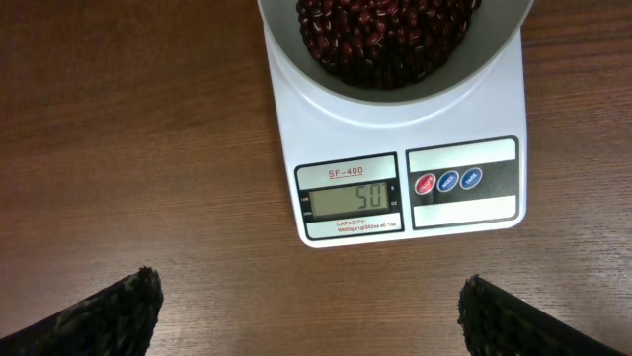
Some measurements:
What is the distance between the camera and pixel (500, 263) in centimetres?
23.0
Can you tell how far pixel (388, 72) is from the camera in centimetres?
17.7
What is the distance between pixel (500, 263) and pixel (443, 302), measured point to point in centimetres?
4.9
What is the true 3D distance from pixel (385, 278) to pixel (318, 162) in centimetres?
10.4
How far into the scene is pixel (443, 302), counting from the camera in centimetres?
23.9
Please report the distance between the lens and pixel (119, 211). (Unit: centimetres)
26.5
